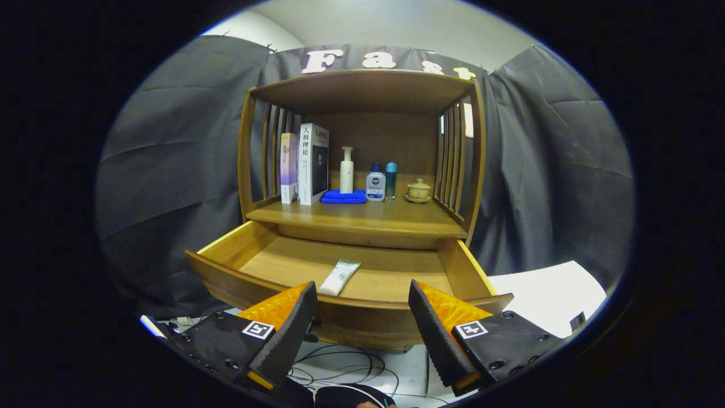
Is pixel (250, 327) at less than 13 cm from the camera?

Yes

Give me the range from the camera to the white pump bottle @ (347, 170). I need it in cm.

Approx. 58.1 cm

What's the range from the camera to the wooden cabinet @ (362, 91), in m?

Approx. 0.405 m

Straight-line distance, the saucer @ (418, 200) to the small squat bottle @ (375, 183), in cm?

Approx. 14.9 cm

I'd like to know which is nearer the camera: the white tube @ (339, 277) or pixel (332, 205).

The white tube @ (339, 277)

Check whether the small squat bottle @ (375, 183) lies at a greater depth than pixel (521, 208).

No

